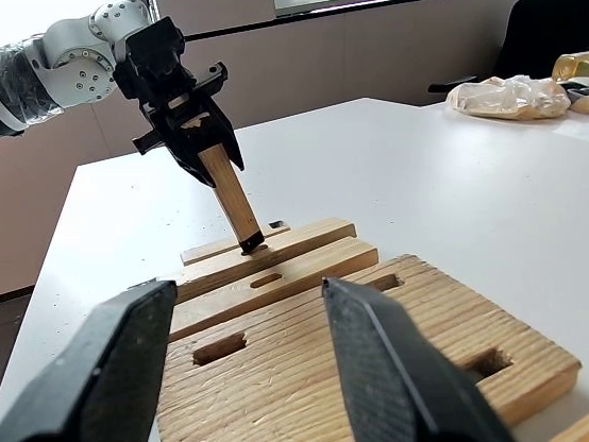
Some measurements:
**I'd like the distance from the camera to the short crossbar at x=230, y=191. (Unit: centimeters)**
28.8

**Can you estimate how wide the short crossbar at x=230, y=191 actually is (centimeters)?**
2.4

